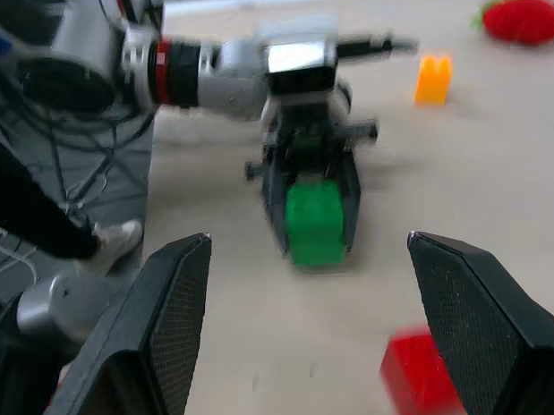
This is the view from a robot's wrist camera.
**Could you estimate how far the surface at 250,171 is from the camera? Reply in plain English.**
Roughly 10.8 inches.

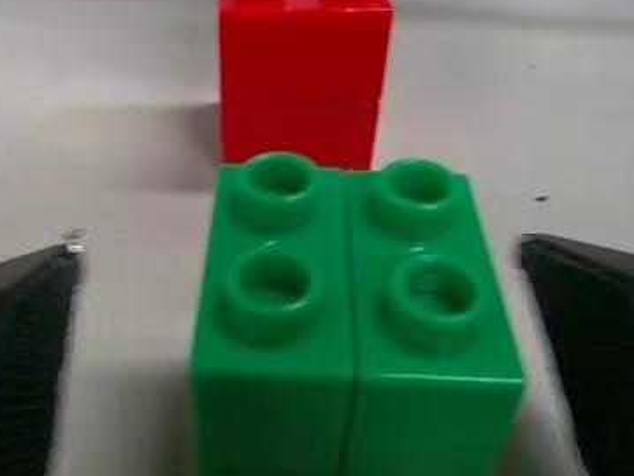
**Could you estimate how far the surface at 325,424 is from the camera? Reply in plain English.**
Roughly 2.8 inches.

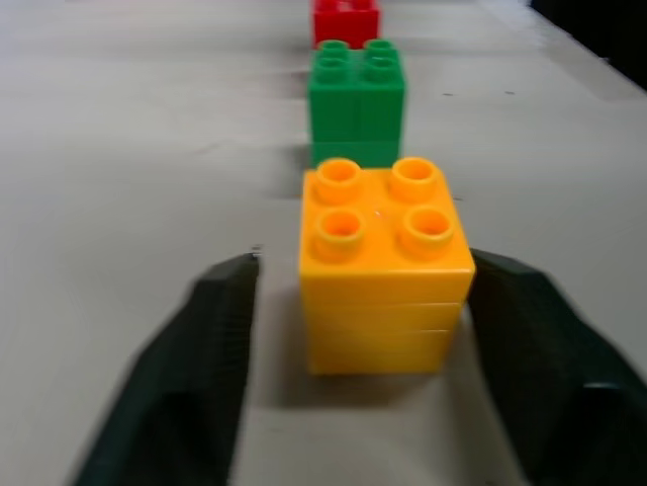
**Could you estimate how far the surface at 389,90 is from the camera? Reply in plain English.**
Roughly 4.7 inches.

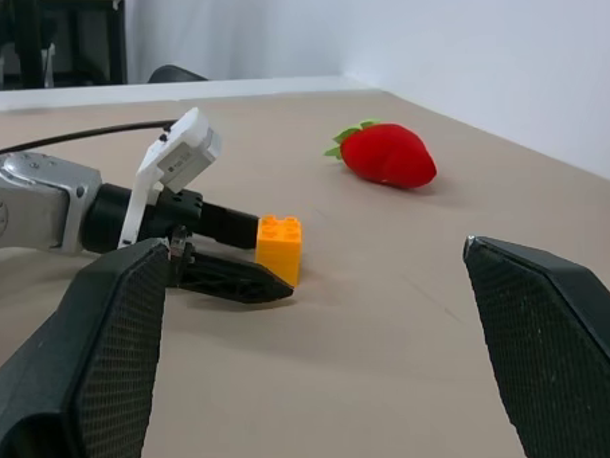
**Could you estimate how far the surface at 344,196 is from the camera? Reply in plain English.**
Roughly 20.2 inches.

